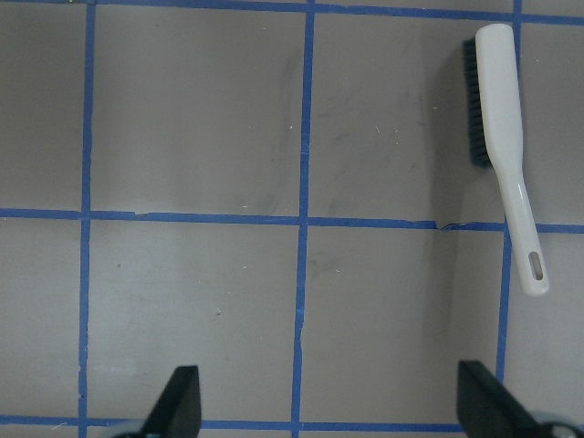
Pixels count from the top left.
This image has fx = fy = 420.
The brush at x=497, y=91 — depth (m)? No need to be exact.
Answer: 0.43
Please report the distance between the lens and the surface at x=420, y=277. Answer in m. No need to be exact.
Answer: 0.49
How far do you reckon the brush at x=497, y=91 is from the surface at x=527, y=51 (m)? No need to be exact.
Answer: 0.10
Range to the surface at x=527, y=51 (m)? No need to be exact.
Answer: 0.48
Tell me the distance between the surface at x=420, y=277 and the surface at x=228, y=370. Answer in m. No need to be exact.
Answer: 0.25
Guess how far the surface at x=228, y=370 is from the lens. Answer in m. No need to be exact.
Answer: 0.49
